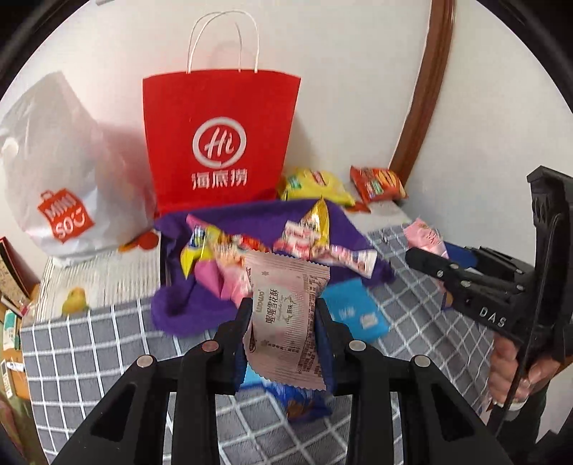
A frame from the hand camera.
**Question:** Farther one, the purple towel located at x=186, y=304 or the pale pink snack packet located at x=285, y=315?
**Answer:** the purple towel

**Question:** For the log: distance between the red paper bag located at x=218, y=143 and the dark blue snack located at x=301, y=404? (in centimeters)
**Answer:** 36.7cm

**Question:** how far is the blue tissue pack located at x=355, y=315 from the purple towel located at x=186, y=304 in real life
(in centimeters)
**Answer:** 21.5cm

**Question:** Using depth, how far is the spot at x=164, y=237 from the pale pink snack packet located at x=285, y=315? (in centimeters)
**Answer:** 28.4cm

**Question:** Now determine: the dark blue snack located at x=301, y=404 or the spot at x=171, y=309, which is farther from the camera?
**Answer:** the spot at x=171, y=309

**Question:** Answer this for the image: the spot at x=240, y=210 closer to the camera than the blue tissue pack located at x=355, y=315?
**Answer:** no

